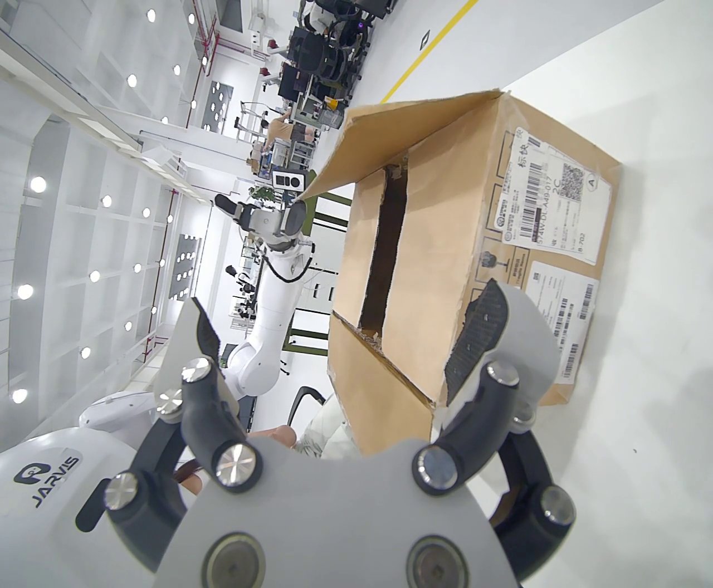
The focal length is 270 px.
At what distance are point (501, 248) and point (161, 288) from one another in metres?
8.005

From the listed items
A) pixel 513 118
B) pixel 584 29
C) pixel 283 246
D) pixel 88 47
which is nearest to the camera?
pixel 513 118

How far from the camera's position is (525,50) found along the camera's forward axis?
3.494 feet

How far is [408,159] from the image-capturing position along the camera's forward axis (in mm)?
293

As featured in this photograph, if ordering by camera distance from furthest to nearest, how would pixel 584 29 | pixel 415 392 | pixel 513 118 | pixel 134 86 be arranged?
pixel 134 86, pixel 584 29, pixel 415 392, pixel 513 118

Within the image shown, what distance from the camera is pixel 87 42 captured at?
129.49 inches

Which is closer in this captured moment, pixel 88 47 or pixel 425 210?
pixel 425 210

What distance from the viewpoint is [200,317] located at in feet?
0.328

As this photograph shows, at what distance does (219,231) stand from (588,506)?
24.016 ft

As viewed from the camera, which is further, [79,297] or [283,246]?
[79,297]

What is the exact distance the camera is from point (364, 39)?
11.063 feet

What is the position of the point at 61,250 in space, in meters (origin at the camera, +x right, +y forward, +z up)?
(-4.635, 4.048, 0.529)

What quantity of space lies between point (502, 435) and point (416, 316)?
0.181 metres

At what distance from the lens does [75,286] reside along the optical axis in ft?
14.540

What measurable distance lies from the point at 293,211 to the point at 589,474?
467 millimetres

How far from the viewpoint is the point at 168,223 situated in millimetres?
6666

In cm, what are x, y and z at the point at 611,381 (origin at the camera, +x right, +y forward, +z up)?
(23.3, 21.2, -8.6)

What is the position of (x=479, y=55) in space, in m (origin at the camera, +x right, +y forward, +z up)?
(0.727, 1.342, 1.235)

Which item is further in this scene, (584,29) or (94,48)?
(94,48)

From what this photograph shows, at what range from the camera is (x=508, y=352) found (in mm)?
74

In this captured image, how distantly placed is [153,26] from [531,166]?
710.7cm

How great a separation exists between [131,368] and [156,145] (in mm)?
4959

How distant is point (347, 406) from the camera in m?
0.363
